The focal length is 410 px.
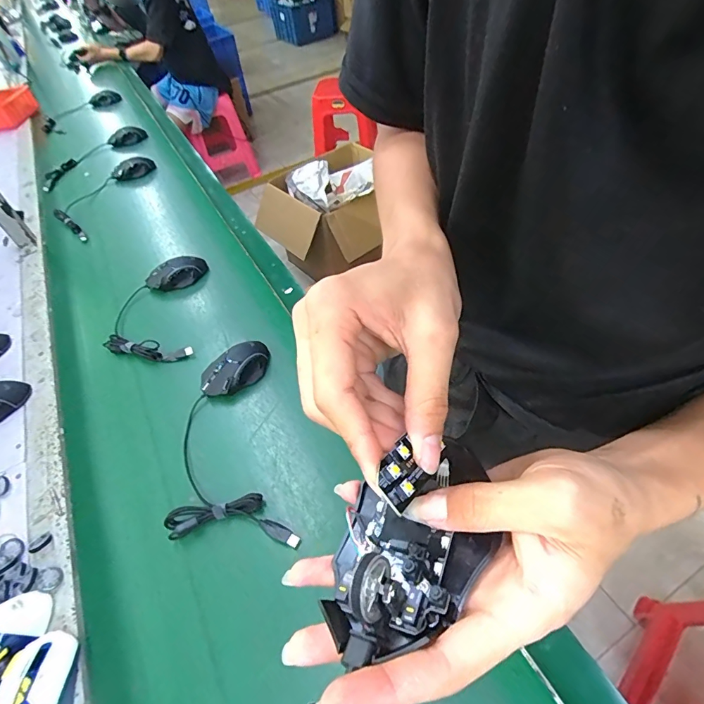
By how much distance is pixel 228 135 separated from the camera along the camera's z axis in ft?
7.97

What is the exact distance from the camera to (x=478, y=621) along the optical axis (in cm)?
15.6

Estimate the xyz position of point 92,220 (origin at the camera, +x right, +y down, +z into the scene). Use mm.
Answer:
(-652, -330, 1036)

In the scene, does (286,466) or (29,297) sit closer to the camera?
(286,466)

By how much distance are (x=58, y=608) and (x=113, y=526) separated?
94 mm

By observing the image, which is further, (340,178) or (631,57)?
(340,178)

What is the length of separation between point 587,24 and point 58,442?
0.75m

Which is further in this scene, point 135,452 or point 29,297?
point 29,297

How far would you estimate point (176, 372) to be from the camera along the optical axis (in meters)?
0.69

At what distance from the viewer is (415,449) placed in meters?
0.19

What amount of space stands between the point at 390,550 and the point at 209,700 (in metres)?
0.39

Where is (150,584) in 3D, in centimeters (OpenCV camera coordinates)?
(-23.7, 27.3, 48.4)

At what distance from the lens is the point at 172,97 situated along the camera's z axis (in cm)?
210.3

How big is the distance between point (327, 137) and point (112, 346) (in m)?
1.97

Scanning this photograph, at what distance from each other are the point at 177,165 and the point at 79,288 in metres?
0.54

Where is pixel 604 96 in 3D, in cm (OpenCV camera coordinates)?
(10.9, -11.0, 17.7)

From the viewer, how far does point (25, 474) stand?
0.59 m

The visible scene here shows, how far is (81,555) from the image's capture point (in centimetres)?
50.4

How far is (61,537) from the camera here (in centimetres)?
52.4

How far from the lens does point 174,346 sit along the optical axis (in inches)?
27.68

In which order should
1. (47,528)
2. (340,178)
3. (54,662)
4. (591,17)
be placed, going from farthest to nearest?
(340,178) > (47,528) > (54,662) > (591,17)

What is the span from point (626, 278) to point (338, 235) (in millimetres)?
1396

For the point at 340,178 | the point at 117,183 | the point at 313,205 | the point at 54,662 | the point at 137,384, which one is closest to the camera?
the point at 54,662
